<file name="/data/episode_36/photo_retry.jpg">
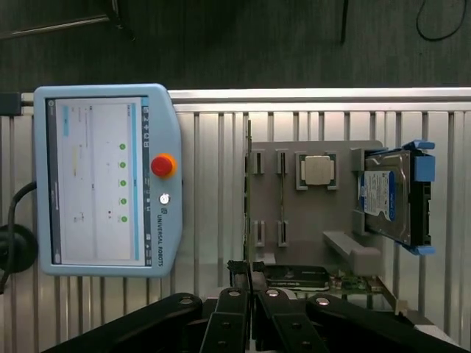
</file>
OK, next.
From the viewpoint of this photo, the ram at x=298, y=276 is 0.40 meters away.
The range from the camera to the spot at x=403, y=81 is 1.26 meters.
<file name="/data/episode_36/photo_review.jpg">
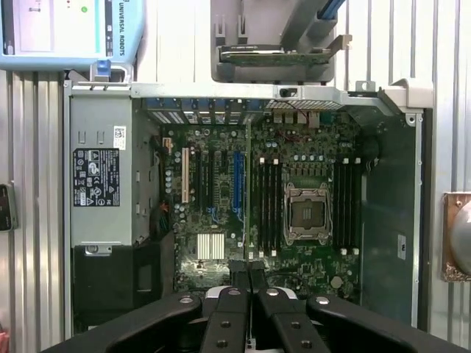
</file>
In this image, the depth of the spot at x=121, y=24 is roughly 0.44 meters.
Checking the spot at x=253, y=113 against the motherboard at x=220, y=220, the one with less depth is the spot at x=253, y=113.
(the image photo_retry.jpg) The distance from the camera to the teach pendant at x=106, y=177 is 0.45 meters.
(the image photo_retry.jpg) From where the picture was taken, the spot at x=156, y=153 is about 0.44 meters away.
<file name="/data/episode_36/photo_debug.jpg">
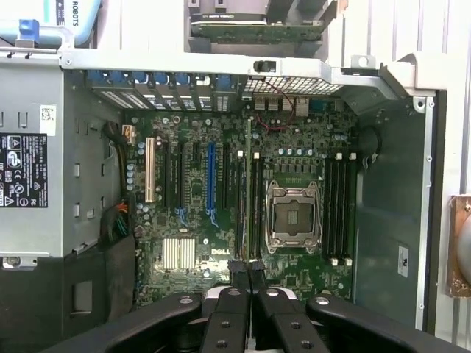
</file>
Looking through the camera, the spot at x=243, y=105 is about 0.40 meters away.
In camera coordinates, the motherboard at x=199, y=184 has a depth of 0.40 meters.
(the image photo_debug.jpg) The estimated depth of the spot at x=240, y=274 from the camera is 0.14 meters.
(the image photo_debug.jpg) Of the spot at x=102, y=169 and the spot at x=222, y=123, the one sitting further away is the spot at x=222, y=123.
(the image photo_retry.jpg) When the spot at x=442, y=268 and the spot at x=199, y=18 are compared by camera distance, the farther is the spot at x=199, y=18.
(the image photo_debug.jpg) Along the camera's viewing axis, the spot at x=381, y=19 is 0.43 meters out.
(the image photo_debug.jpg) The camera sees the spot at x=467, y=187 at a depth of 0.45 meters.
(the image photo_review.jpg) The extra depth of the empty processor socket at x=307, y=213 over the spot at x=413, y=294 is 0.14 meters.
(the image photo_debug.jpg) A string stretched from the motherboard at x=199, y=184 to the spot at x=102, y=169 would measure 0.13 meters.
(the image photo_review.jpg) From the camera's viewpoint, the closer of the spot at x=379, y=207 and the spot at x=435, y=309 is the spot at x=379, y=207.
